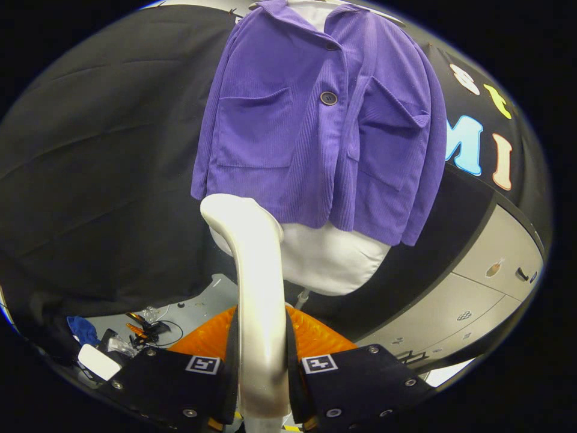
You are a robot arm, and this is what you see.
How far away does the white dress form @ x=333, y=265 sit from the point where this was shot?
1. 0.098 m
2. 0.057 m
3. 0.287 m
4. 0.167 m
3. 0.287 m
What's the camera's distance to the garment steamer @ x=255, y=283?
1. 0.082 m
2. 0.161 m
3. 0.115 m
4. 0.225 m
3. 0.115 m
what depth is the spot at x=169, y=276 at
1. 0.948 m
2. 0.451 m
1. 0.948 m
